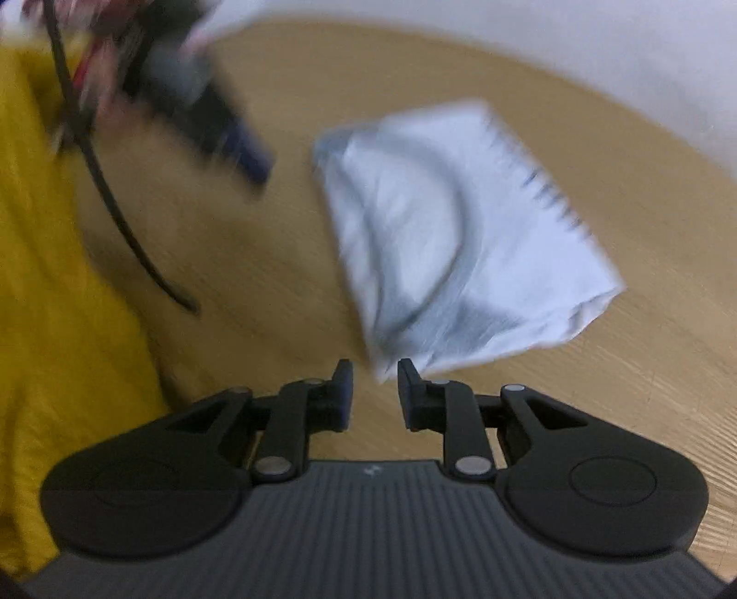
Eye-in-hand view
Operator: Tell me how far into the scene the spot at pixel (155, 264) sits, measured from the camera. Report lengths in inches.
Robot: That's 12.7 inches.
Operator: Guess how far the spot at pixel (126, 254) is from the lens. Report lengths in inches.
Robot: Maybe 13.2 inches.
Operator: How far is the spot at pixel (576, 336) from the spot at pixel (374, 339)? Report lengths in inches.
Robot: It comes to 7.3 inches.
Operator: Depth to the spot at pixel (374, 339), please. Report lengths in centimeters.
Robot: The camera is 26.5 centimeters from the spot at pixel (374, 339).
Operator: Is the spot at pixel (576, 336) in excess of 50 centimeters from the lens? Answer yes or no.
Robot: No
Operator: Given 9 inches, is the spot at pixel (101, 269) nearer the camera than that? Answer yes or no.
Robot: No
